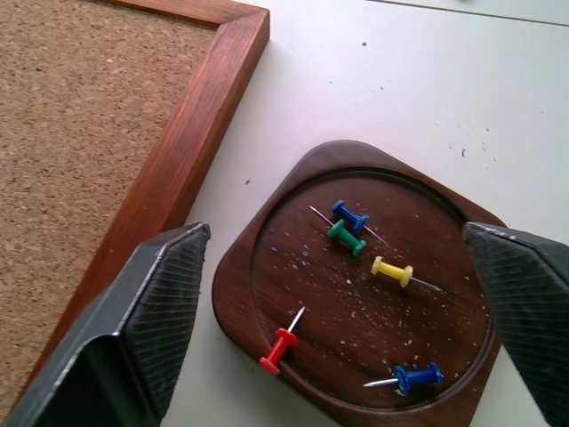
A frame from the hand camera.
> Give me the depth of the surface at [261, 82]. In m, please.
0.171 m
> How much distance lies between the tray at [232, 285] and the pushpins at [391, 269], point to point? In m, please.
0.057 m
> Is the surface at [444, 165] farther from the camera than the surface at [221, 267]?
yes
